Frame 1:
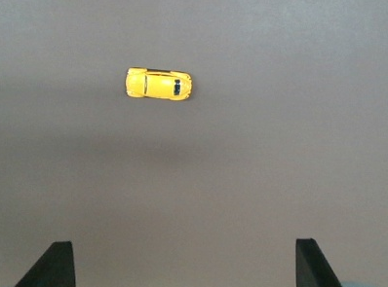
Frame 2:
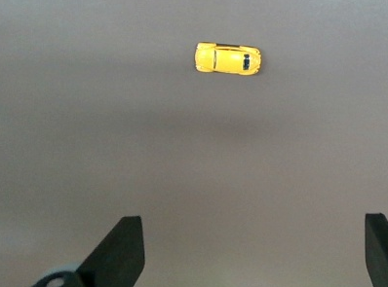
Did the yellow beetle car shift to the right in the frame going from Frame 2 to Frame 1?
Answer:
no
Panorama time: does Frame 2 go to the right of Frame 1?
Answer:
no
